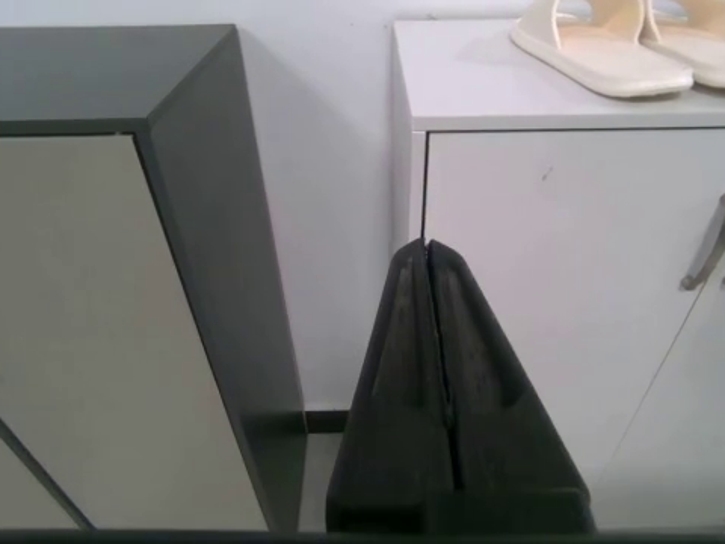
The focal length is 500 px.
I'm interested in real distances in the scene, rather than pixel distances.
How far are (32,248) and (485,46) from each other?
0.408 m

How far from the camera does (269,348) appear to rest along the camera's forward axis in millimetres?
686

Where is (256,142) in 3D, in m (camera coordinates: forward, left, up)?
(0.617, 0.130, 0.159)

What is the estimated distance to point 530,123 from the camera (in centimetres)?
31.3

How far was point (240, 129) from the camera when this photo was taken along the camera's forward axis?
0.554m

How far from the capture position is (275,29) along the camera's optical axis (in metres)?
0.545

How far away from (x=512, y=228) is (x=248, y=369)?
35.4 centimetres

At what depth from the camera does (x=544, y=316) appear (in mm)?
432

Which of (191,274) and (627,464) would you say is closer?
(191,274)

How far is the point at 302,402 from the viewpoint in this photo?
951 mm

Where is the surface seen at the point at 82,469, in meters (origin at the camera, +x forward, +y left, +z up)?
(0.602, 0.334, -0.236)

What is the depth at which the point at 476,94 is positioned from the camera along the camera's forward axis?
13.41 inches

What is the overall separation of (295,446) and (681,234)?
705 mm

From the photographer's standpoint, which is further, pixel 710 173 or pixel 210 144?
pixel 210 144

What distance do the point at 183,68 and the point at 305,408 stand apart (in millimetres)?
706

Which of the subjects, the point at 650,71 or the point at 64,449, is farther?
the point at 64,449

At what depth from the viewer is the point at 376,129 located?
2.014 feet
